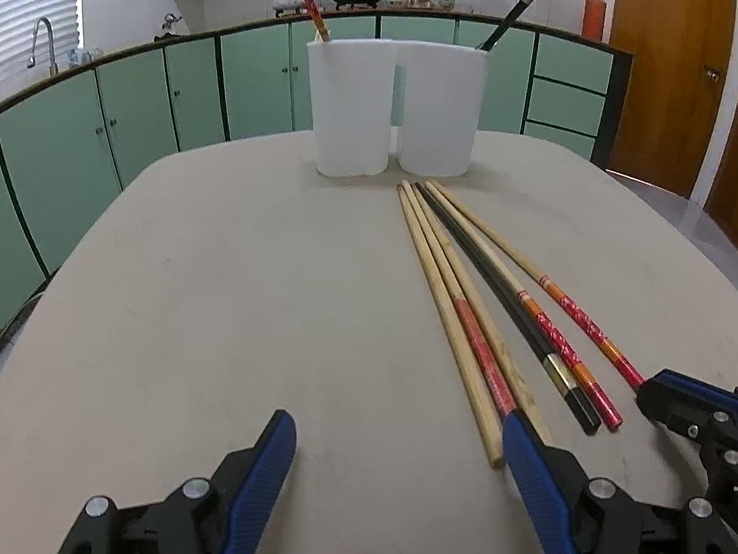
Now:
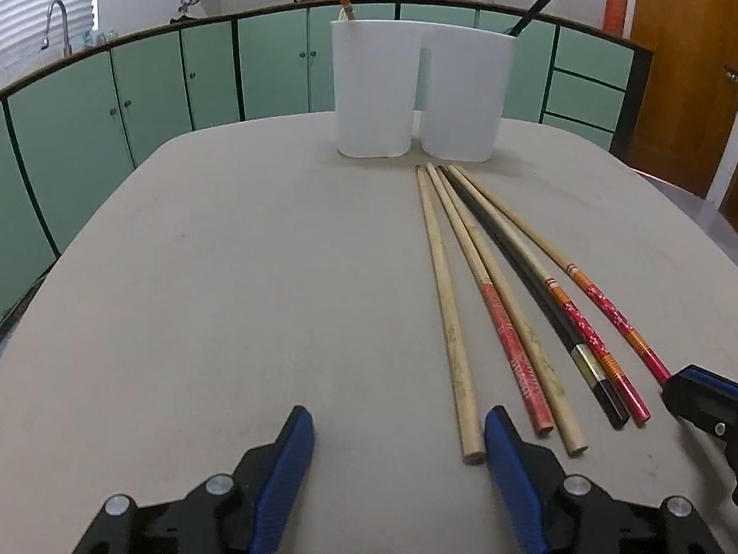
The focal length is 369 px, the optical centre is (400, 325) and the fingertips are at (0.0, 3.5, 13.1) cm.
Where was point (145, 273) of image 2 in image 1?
[136, 295]
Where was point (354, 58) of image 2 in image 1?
[330, 79]
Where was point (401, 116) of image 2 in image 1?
[380, 133]
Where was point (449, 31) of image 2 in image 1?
[422, 48]
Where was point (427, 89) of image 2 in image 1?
[402, 105]
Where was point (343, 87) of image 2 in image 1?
[320, 107]
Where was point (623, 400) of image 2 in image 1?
[595, 407]
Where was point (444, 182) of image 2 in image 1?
[419, 198]
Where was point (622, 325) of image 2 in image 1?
[595, 334]
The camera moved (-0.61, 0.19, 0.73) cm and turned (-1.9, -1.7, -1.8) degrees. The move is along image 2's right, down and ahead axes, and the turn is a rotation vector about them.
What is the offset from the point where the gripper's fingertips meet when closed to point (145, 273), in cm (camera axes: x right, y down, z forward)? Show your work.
Match in image 1: (136, 295)
Lens distortion: too large to triangulate
Depth by eye ≈ 18.0 cm
Right of the camera ≈ -15.2 cm
Down from the camera ≈ -3.1 cm
From the fingertips = (right, down, depth) - fingertips = (-15.2, -3.1, 18.0) - (0.0, 3.5, 13.1) = (-15.2, -6.6, 4.9) cm
Between the fingers? no
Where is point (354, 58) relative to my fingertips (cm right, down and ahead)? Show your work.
Match in image 1: (330, 79)
Lens distortion: too large to triangulate
Depth by eye ≈ 22.3 cm
Right of the camera ≈ -3.4 cm
Down from the camera ≈ -20.1 cm
From the fingertips = (right, down, depth) - fingertips = (-3.4, -20.1, 22.3) - (0.0, 3.5, 13.1) = (-3.4, -23.6, 9.2) cm
Between the fingers? no
